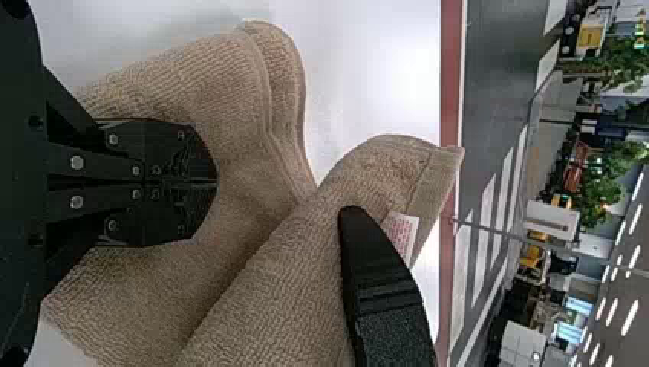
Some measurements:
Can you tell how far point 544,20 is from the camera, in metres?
approx. 4.776 m
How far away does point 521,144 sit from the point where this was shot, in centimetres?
approx. 534.2 cm
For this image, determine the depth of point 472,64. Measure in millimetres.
approx. 2862 mm
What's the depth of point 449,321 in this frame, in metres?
approx. 4.118 m
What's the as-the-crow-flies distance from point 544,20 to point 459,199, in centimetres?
approx. 340.5 cm
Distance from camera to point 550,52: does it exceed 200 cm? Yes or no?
yes
